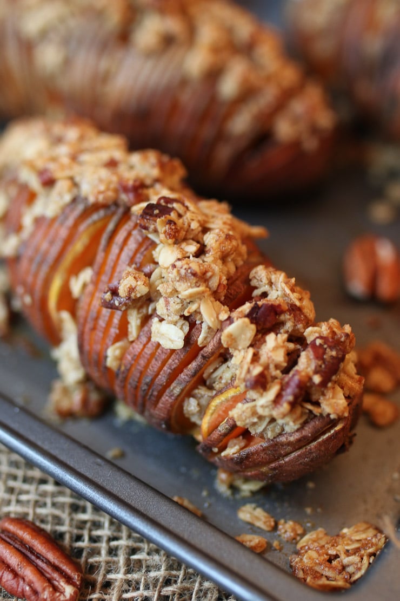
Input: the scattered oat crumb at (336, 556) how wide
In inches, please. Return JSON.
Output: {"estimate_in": 0.7}
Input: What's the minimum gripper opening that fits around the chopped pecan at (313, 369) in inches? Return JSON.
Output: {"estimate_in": 0.4}
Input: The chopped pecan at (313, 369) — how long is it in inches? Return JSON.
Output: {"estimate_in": 1.1}
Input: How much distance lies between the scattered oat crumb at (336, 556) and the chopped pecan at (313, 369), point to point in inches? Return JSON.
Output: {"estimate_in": 2.2}
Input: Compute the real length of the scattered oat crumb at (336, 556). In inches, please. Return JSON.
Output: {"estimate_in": 1.1}
